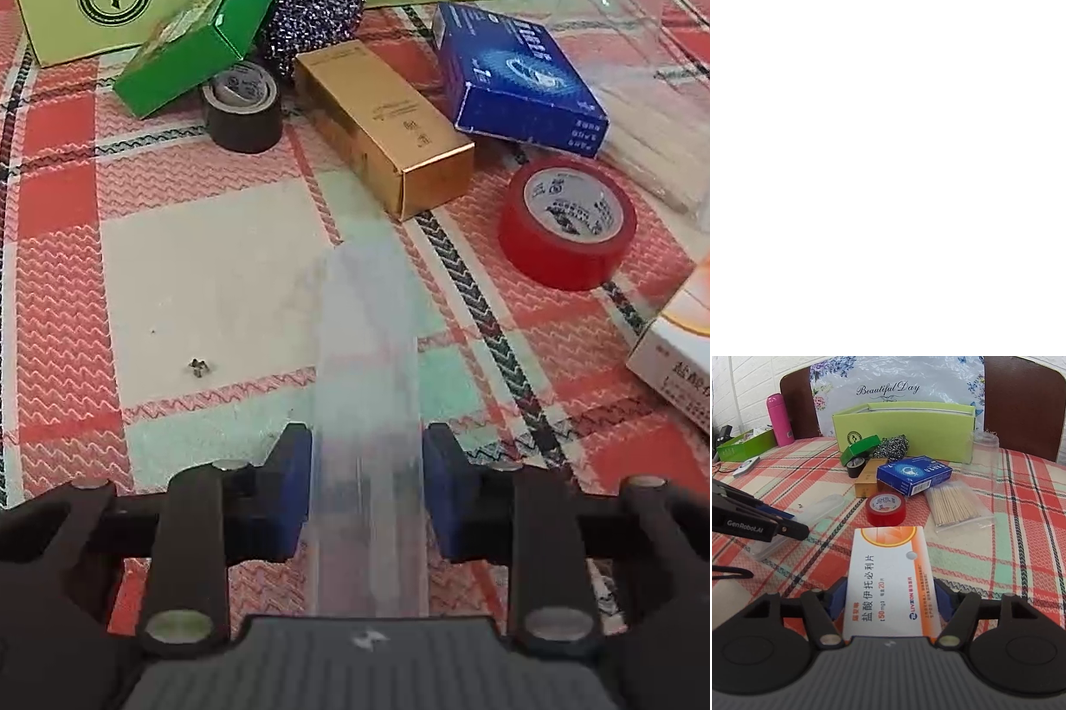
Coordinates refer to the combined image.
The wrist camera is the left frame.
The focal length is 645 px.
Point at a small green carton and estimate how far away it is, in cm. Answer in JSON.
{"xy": [196, 39], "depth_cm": 22.0}
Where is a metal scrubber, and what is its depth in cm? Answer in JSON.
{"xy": [317, 0], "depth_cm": 25.7}
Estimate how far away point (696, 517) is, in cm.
8.1
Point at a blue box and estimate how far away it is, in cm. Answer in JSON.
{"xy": [516, 78], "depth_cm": 22.3}
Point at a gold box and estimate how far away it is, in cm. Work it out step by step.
Pixel: (386, 121)
Edge pixels: (341, 159), (420, 93)
Size in the image = √((420 − 341)² + (159 − 93)²) = 103 px
Real size ≈ 3.8 cm
Distance from the camera = focal length × real size / size in the image = 645 × 3.8 / 103 = 23.8 cm
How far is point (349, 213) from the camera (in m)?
0.224
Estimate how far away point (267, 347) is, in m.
0.188
